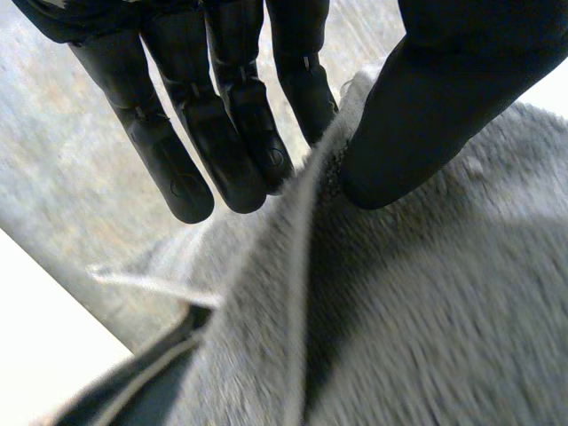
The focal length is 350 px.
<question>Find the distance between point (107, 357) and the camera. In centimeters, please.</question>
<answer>46.6cm</answer>
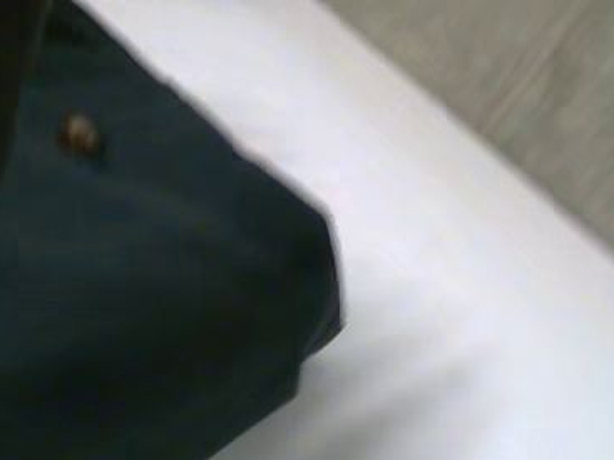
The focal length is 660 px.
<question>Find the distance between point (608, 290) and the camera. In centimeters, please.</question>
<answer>54.0cm</answer>
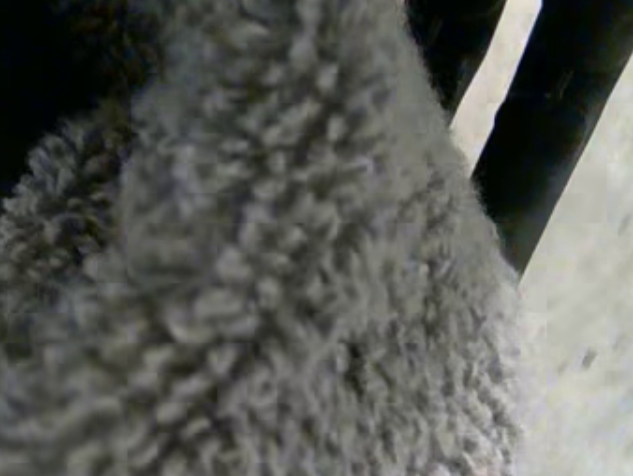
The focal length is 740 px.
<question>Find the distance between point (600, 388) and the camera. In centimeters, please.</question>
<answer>48.0cm</answer>
